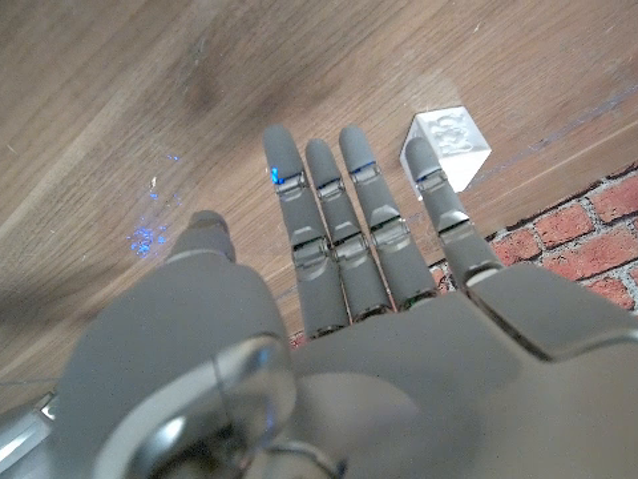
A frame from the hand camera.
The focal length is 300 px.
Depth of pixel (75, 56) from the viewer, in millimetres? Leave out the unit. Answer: 168
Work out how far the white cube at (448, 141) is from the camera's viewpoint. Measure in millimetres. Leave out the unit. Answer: 251
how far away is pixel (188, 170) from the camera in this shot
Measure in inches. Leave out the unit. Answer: 9.9
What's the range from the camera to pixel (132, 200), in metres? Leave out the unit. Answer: 0.260
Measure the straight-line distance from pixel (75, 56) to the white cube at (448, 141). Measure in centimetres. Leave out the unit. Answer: 25.4
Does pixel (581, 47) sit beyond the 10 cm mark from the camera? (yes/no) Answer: yes
